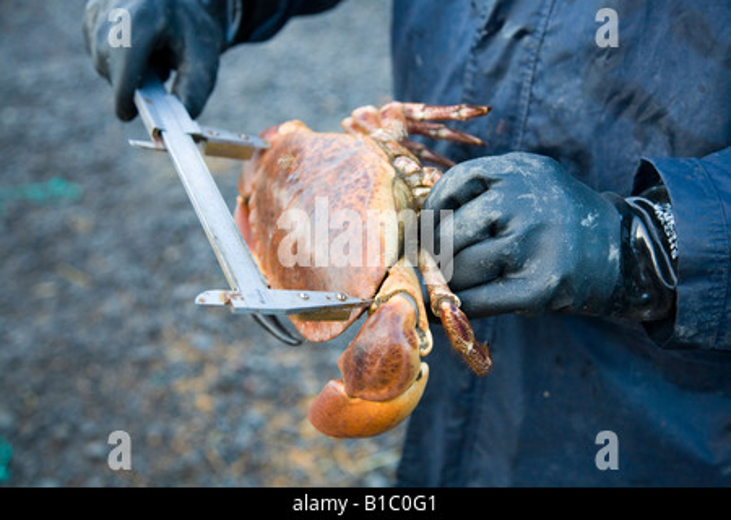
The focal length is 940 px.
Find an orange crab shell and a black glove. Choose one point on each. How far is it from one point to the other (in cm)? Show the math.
Orange crab shell: pixel (337, 190), depth ~ 62.7 cm
Black glove: pixel (551, 241), depth ~ 57.7 cm
Offset in the image plane ~ 13.7 cm
Depth offset = 62.7 - 57.7 = 5.0 cm
Total distance = sqrt(offset in the image plane**2 + depth offset**2) = sqrt(13.7**2 + 5.0**2) = 14.6 cm
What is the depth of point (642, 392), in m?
0.679
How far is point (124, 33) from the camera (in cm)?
73.0
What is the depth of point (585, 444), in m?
0.719
